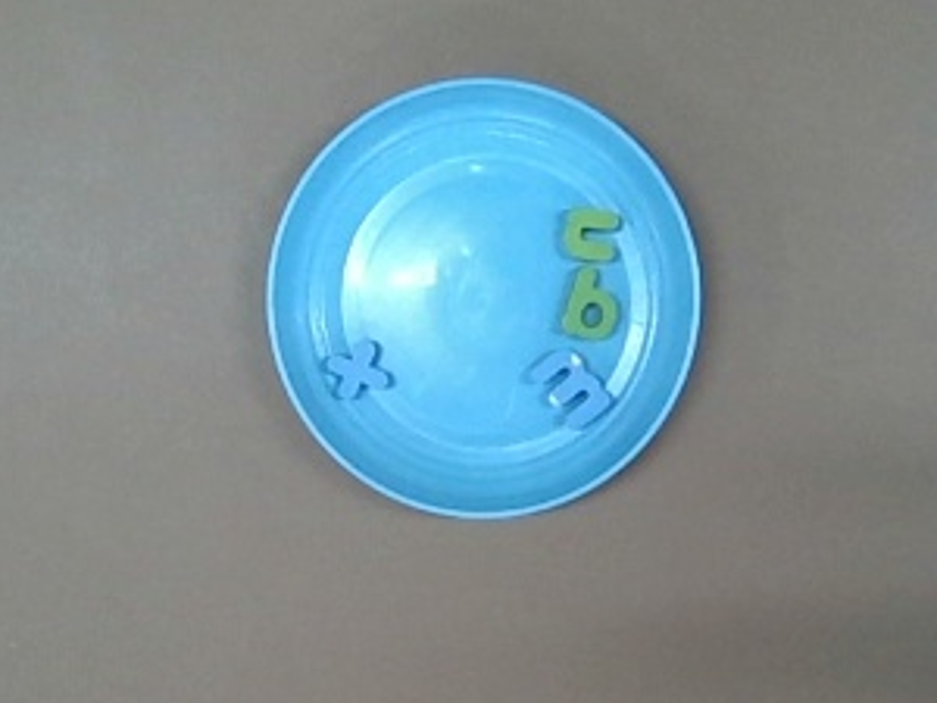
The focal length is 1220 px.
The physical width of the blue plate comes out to 0.198m.
